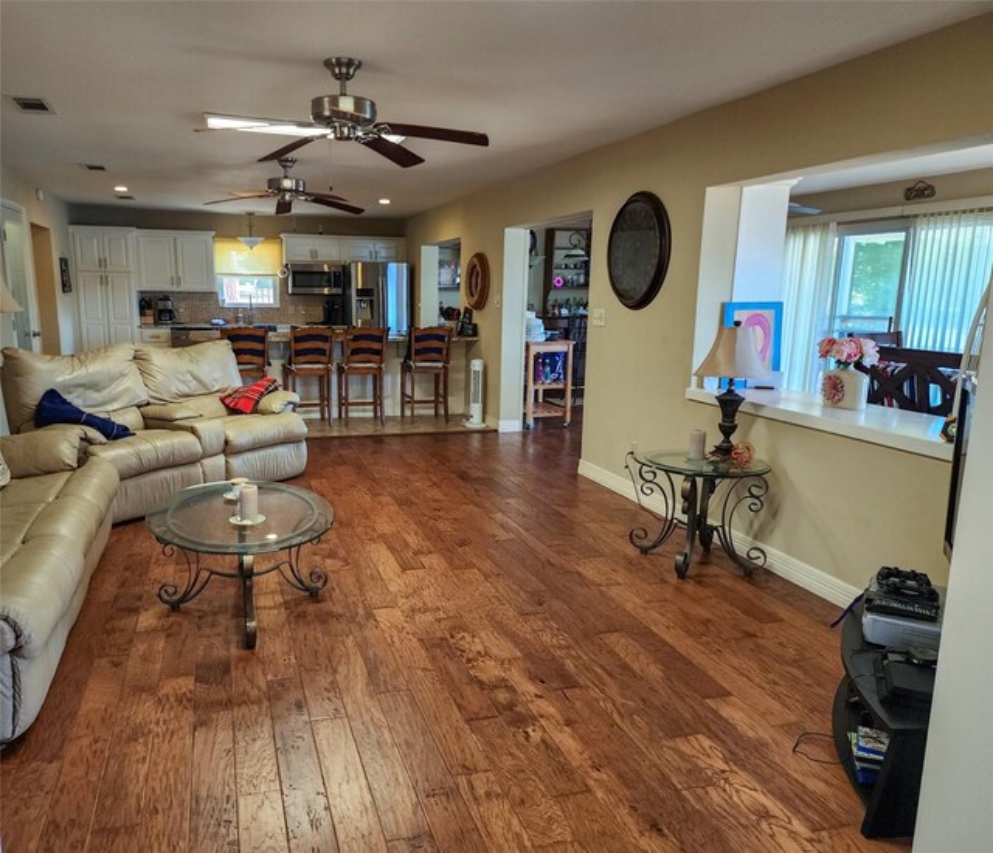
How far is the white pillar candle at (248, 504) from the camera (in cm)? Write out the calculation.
Edge pixels: (247, 482), (249, 522)
Actual size: about 15.7 cm
Apparent size = sqrt((249 - 247)^2 + (522 - 482)^2) = 40 px
Focal length: about 730 px
Distance from the camera = focal length * actual size / apparent size = 730 * 15.7 / 40 = 286.5 cm
